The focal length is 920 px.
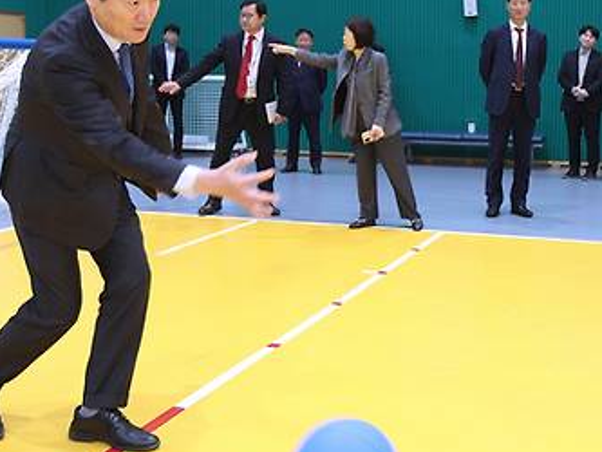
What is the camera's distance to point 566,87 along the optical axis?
11.8 m

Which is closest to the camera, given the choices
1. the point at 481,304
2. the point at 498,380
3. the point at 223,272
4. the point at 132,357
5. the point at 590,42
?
the point at 132,357

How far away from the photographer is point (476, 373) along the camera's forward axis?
3.92m

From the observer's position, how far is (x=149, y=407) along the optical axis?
3640 mm

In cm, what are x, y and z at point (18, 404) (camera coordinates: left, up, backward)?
(107, -68, -371)

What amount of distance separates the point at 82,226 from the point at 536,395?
73.2 inches

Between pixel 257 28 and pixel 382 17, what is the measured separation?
20.7ft

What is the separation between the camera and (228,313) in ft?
16.2

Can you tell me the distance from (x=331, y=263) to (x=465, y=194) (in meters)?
4.16

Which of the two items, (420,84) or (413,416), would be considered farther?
(420,84)

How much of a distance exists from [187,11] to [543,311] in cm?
1179

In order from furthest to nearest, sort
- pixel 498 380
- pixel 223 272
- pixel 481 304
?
pixel 223 272
pixel 481 304
pixel 498 380

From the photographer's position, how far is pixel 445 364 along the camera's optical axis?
13.3 feet

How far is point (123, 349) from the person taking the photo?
3.21 meters

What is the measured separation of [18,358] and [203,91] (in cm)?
1222

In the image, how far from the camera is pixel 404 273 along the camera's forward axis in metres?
5.81

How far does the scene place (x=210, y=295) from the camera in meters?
5.34

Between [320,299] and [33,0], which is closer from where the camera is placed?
[320,299]

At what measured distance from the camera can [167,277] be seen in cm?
582

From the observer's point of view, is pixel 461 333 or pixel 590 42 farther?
pixel 590 42

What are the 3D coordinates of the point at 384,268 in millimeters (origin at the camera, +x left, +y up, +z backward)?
(-542, -276, -5980)

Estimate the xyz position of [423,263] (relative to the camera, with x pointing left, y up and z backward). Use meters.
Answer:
(-0.82, -0.25, -6.12)

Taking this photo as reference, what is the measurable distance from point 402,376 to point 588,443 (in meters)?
0.95
